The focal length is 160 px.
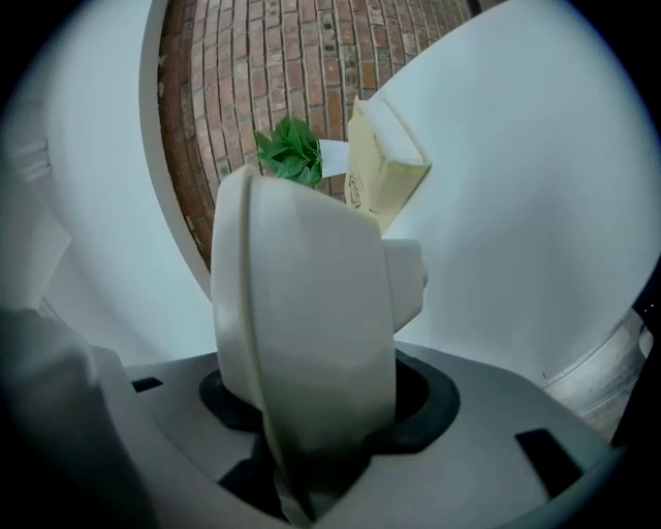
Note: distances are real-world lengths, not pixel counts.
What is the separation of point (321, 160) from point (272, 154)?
0.420 ft

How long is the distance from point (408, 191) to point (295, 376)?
0.204 metres

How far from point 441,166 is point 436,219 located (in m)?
0.051

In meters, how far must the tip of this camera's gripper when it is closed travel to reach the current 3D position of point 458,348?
0.130

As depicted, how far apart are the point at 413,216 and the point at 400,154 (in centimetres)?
7.5

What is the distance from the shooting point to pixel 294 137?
317mm

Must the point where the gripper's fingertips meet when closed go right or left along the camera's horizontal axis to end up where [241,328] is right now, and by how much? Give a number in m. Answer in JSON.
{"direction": "left", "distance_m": 0.030}

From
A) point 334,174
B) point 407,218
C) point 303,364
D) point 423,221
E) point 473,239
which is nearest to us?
point 303,364

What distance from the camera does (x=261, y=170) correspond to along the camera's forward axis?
484 millimetres

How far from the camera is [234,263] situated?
61 millimetres

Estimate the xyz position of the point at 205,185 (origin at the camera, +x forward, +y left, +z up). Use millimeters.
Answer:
(479, 485, 302)

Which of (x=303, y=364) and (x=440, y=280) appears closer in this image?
(x=303, y=364)

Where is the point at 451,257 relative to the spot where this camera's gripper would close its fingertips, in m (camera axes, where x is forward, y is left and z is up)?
(0.013, -0.118, 0.057)

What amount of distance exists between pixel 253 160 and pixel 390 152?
0.524m

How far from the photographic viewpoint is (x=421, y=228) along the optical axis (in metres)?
0.161

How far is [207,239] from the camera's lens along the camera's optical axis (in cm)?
60.6

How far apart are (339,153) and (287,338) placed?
445mm

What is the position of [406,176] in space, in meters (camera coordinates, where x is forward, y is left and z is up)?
(0.141, -0.081, 0.090)

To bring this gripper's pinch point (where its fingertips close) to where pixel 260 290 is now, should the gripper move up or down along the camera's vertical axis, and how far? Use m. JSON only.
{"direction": "up", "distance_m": 0.041}

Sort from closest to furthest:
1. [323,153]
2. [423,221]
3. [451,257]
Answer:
[451,257], [423,221], [323,153]

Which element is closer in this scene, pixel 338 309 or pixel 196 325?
pixel 338 309

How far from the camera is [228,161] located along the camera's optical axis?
17.62 inches

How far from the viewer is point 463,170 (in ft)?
0.292

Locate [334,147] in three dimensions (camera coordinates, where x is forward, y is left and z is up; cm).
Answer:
(35.5, -1.4, 30.3)

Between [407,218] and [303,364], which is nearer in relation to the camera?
[303,364]

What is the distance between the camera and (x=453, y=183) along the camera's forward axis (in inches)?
4.04

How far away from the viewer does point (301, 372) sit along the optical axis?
0.062 metres
